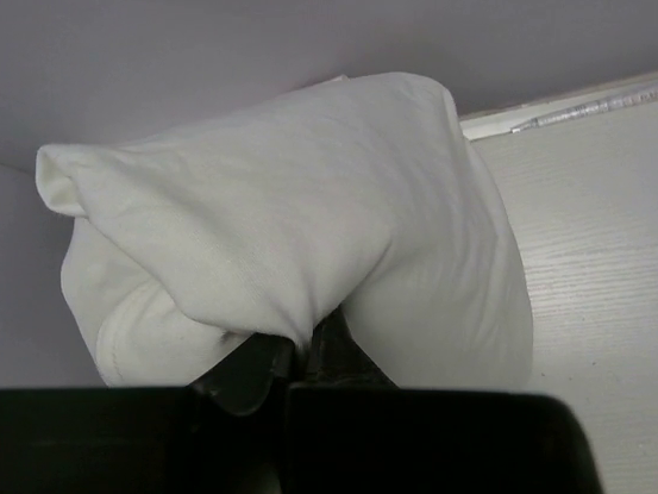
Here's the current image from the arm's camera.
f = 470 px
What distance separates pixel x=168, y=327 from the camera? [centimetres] 13.9 centimetres.
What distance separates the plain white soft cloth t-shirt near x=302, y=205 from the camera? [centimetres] 14.1 centimetres.
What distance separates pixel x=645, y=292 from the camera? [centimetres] 34.7 centimetres.
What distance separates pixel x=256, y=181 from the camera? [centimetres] 14.1 centimetres.
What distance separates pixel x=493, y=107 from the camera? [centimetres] 41.5 centimetres.
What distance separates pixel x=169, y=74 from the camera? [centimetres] 33.3 centimetres.
